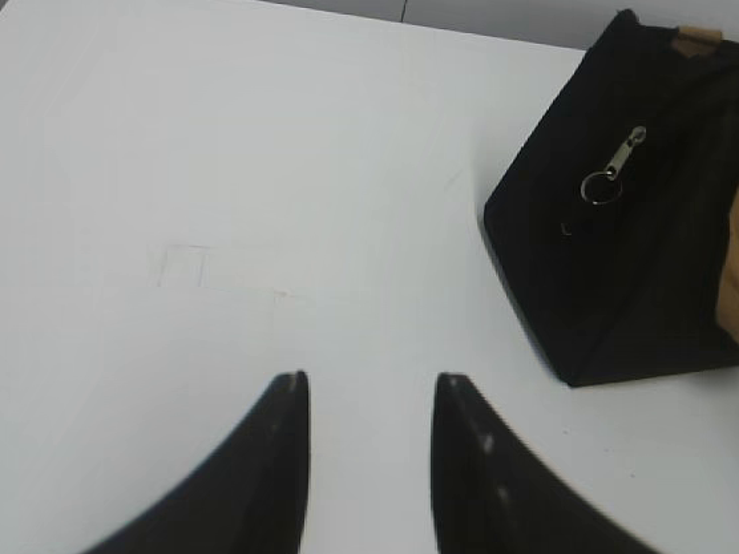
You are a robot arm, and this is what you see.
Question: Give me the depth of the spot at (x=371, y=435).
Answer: 39.3 centimeters or so.

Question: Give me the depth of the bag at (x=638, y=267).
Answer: 37.0 centimeters or so.

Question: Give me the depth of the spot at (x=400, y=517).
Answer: 36.4 centimeters or so.

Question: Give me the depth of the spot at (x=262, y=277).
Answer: 45.9 centimeters or so.

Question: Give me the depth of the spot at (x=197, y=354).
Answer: 41.1 centimeters or so.

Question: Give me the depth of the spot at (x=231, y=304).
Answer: 43.9 centimeters or so.

